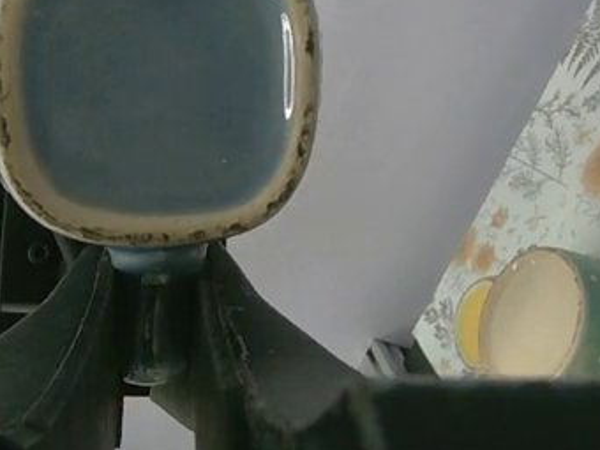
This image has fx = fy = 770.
Where along the depth axis is point (599, 136), counting from the camera? Measure in centimeters. Answer in a sentence.
From where the picture was taken, point (599, 136) is about 61.6 centimetres away.

Tell me the distance from the viewpoint to point (258, 309). Measure in centimeters. Answer in a sentence.
Point (258, 309) lies at roughly 10.3 centimetres from the camera.

In this photo, does point (73, 187) lie less than 5 centimetres from the point the shot was taken from? Write 1 for yes and 0 for no.
0

So which is further, point (36, 399) or point (302, 82)? Answer in a sentence.
Between point (36, 399) and point (302, 82), the one lying at greater depth is point (302, 82).

please estimate depth for point (297, 27)
Measure in centimeters. Answer in a sentence.
Point (297, 27) has a depth from the camera of 10.4 centimetres.

Looking at this photo, what's the depth of point (256, 177)? Measure in centimeters. Answer in a sentence.
Along the camera's viewing axis, point (256, 177) is 10.7 centimetres out.

Please determine how far apart point (36, 399) and point (258, 309) are. Measure in centimeters. Answer in a sentence.
Between point (36, 399) and point (258, 309), the distance is 3.9 centimetres.

